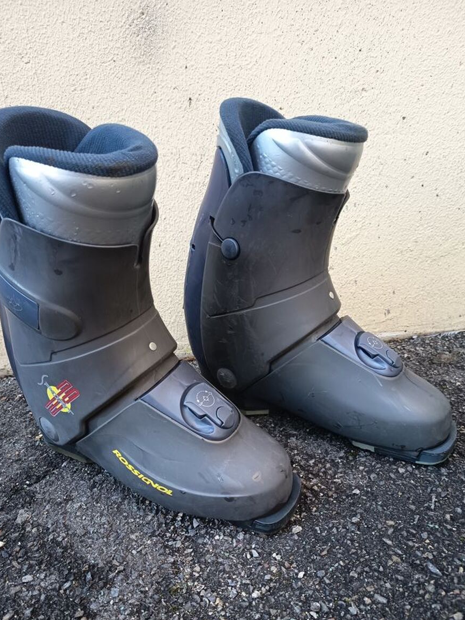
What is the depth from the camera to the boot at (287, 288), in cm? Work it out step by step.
Opposite edges: (253, 99), (359, 447)
Actual size parallel to the image plane ≈ 37.6 cm
Size in the image = sqrt((359 - 253)^2 + (447 - 99)^2) = 364 px
Focal length ≈ 490 px
Depth = focal length * actual size / size in the image = 490 * 37.6 / 364 = 50.6 cm
